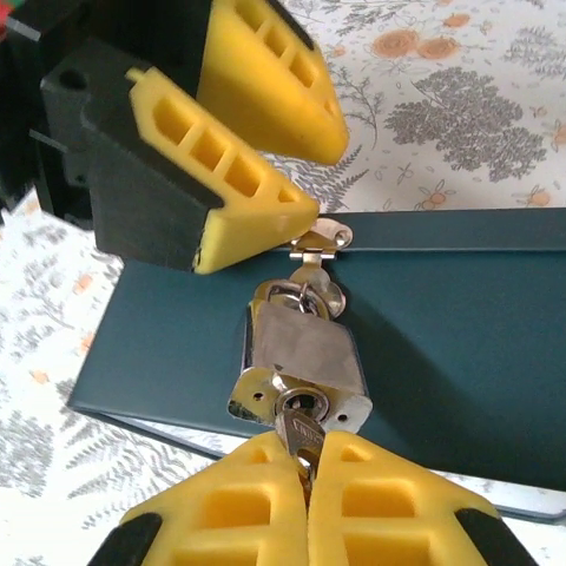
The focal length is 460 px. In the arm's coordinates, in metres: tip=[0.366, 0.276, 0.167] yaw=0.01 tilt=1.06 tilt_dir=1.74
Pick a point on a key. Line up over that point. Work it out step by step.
Key: at (301, 422)
Going straight down, the gripper lands at: (395, 535)
Gap right in the image ≈ 0.000 m
Gap up in the image ≈ 0.005 m
Image right, in the arm's axes = (cos(yaw), sin(yaw)) = (cos(0.01), sin(0.01)) = (1.000, 0.010)
Image up, in the arm's axes = (-sin(yaw), cos(yaw)) = (-0.010, 1.000)
Move = gap right × image right + gap up × image up = 0.000 × (1.000, 0.010) + 0.005 × (-0.010, 1.000) = (0.000, 0.005) m
New position = tip + move = (0.366, 0.276) + (0.000, 0.005) = (0.366, 0.281) m
Distance to move = √(0.000² + 0.005²) = 0.005 m
Already lined up (within 0.02 m)? 0.005 < 0.02, so yes
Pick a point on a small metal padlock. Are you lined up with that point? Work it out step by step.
Small metal padlock: at (301, 342)
Going straight down, the gripper lands at: (395, 535)
Gap right in the image ≈ -0.001 m
Gap up in the image ≈ 0.026 m
Image right, in the arm's axes = (cos(yaw), sin(yaw)) = (cos(0.01), sin(0.01)) = (1.000, 0.010)
Image up, in the arm's axes = (-sin(yaw), cos(yaw)) = (-0.010, 1.000)
Move = gap right × image right + gap up × image up = -0.001 × (1.000, 0.010) + 0.026 × (-0.010, 1.000) = (-0.001, 0.026) m
New position = tip + move = (0.366, 0.276) + (-0.001, 0.026) = (0.365, 0.302) m
Distance to move = √((-0.001)² + 0.026²) = 0.026 m
Lined up (within 0.02 m)? 0.026 ≥ 0.02, so no
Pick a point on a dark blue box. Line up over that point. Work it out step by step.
Dark blue box: at (475, 318)
Going straight down, the gripper lands at: (395, 535)
Gap right in the image ≈ 0.041 m
Gap up in the image ≈ 0.039 m
Image right, in the arm's axes = (cos(yaw), sin(yaw)) = (cos(0.01), sin(0.01)) = (1.000, 0.010)
Image up, in the arm's axes = (-sin(yaw), cos(yaw)) = (-0.010, 1.000)
Move = gap right × image right + gap up × image up = 0.041 × (1.000, 0.010) + 0.039 × (-0.010, 1.000) = (0.041, 0.039) m
New position = tip + move = (0.366, 0.276) + (0.041, 0.039) = (0.407, 0.315) m
Distance to move = √(0.041² + 0.039²) = 0.057 m
Already lined up (within 0.02 m)? 0.057 ≥ 0.02, so no
